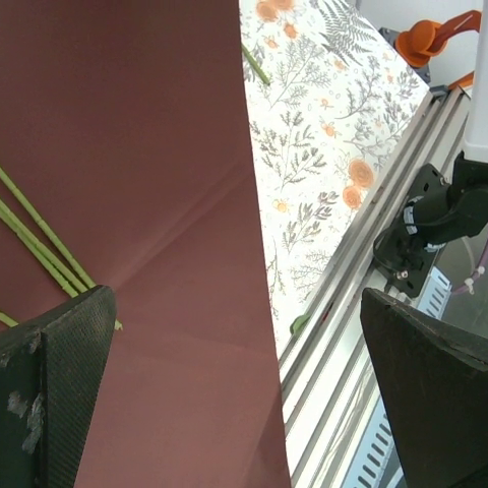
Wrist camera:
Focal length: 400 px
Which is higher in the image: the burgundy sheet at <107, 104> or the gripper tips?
The burgundy sheet at <107, 104> is higher in the image.

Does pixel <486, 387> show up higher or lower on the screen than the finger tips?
In the 2D image, pixel <486, 387> appears lower than the finger tips.

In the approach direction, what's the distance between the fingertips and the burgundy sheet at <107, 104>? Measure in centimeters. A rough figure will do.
Something like 26cm.

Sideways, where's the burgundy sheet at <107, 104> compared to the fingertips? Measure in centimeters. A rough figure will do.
Estimate: 12cm to the left.

